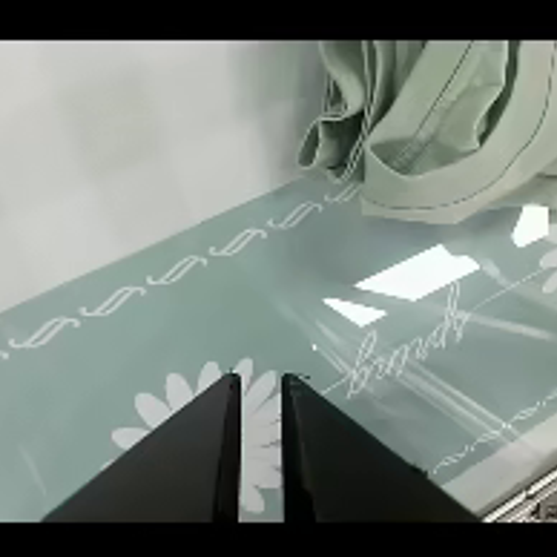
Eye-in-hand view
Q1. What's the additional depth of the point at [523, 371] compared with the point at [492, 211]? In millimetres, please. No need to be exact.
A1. Something like 66 millimetres.

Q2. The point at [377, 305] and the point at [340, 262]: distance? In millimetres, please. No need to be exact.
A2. Somewhere around 42 millimetres.

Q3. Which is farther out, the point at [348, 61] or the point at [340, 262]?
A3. The point at [340, 262] lies farther out.

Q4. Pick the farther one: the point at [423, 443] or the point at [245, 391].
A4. I think the point at [423, 443].

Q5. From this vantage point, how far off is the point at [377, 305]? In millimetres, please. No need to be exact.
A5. Depth: 408 millimetres.

